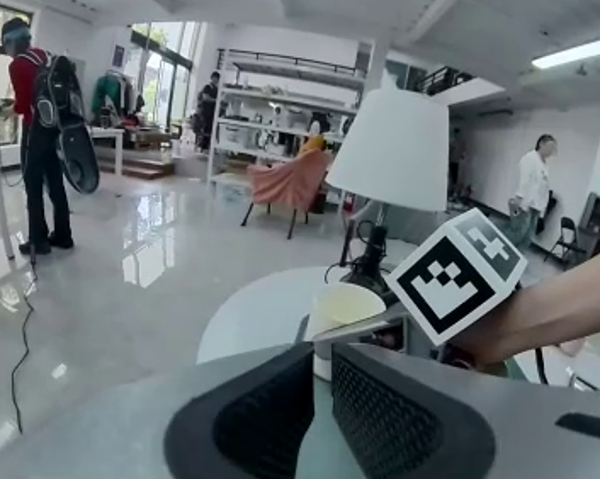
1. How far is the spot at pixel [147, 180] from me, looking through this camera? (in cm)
329.2 cm
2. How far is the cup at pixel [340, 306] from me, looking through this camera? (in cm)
29.0 cm
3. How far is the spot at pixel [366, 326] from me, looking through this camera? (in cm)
21.8 cm
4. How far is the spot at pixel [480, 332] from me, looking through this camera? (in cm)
19.6 cm
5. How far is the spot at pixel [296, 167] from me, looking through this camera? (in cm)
212.2 cm
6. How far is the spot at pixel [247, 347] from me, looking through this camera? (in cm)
31.0 cm
